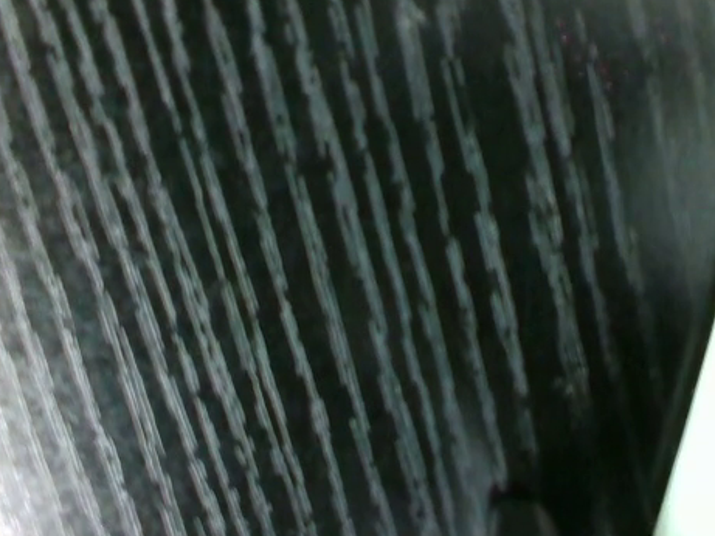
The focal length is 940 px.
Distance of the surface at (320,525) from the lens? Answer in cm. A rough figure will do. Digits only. 12
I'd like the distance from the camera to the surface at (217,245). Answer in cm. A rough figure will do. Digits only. 11
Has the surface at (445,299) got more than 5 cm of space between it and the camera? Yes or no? Yes.
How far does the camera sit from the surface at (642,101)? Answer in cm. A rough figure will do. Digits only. 11
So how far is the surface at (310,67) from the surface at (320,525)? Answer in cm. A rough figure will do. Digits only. 6
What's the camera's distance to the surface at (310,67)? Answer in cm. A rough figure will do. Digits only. 11
